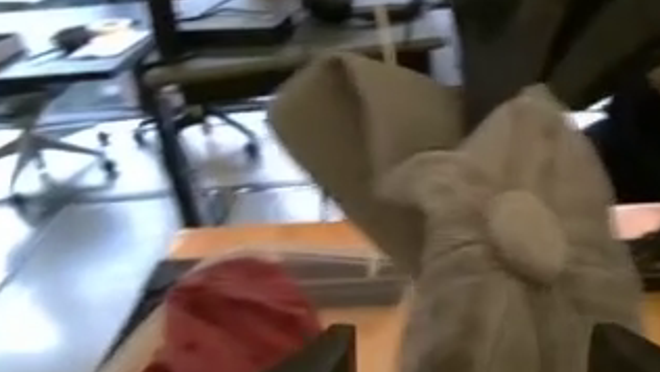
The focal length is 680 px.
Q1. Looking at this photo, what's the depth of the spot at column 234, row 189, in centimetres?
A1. 277.2 cm.

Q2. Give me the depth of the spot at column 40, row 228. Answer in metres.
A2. 2.811 m.

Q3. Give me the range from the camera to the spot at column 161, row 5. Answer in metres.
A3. 1.038 m.

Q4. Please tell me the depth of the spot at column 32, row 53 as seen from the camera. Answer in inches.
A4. 77.8 in.

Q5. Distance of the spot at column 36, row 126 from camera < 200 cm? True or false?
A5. False.

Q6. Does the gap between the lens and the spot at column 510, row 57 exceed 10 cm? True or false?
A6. True.

